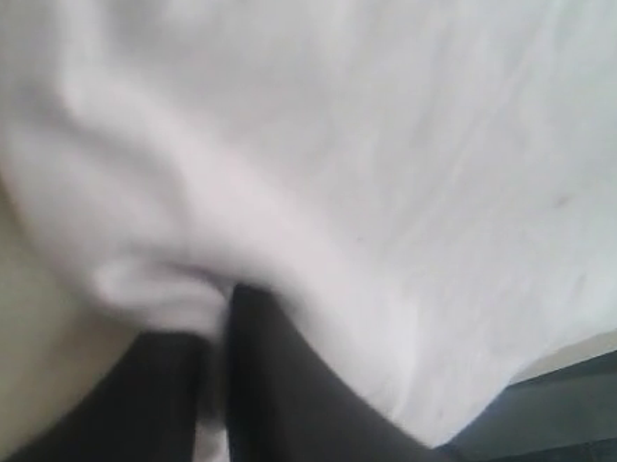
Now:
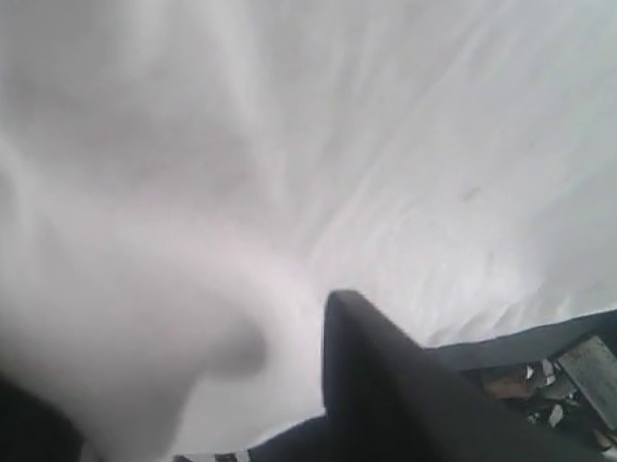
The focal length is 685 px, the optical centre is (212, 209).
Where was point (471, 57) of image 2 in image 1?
[541, 40]
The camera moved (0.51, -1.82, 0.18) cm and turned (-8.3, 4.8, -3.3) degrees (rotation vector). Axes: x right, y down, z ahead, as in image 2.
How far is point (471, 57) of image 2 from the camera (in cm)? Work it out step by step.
Match in image 1: (541, 40)
Lens distortion: small
Without the rotation = (541, 40) rotated by (8.3, -4.8, 3.3) degrees = (498, -43)
Shift in y = -43 - 57 = -100 px
Pixels from centre = -43 - 209 = -252 px
Depth = (focal length · move down - pixels from centre · move ahead) / shift = (685 · (-1.82) - (-252) · 0.18) / (-100) = (-1246.7 - (-45.36)) / (-100) = -1201.34 / (-100) = 12.0 cm
